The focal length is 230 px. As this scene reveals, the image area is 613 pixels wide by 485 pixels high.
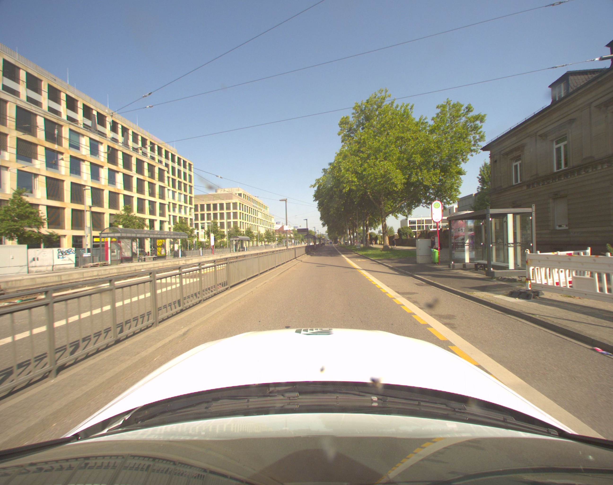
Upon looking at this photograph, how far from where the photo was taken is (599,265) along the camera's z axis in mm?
4642

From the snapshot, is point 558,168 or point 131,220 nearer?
point 558,168

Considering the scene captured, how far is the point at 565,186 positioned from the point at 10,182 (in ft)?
170

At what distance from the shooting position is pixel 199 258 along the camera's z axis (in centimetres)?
2786

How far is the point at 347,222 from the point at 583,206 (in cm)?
5436

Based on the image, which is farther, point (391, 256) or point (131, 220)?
point (131, 220)

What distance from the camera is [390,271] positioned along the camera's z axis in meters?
12.5

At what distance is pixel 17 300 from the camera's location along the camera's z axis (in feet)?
27.4

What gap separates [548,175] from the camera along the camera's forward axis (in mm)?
15919

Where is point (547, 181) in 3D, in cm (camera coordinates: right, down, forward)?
(1640, -404, 1586)

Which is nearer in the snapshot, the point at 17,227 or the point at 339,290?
the point at 339,290

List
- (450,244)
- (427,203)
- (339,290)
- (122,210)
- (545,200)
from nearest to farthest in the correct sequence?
(339,290)
(450,244)
(545,200)
(427,203)
(122,210)

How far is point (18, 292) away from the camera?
9848 mm

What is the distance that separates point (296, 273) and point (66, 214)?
1518 inches

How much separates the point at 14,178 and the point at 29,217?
8.16 meters

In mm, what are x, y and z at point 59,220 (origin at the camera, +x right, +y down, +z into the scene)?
(-33907, -2739, 31014)

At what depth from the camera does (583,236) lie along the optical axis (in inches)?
540

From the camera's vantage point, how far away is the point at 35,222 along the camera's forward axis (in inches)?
874

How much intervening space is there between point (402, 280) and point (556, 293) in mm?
4496

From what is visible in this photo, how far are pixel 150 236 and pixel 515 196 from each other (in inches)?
1238

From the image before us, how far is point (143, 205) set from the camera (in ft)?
148

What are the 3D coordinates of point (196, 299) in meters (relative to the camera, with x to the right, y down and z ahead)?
(-2.78, 1.40, 5.57)

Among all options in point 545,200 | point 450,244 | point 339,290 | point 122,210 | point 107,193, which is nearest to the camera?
point 339,290
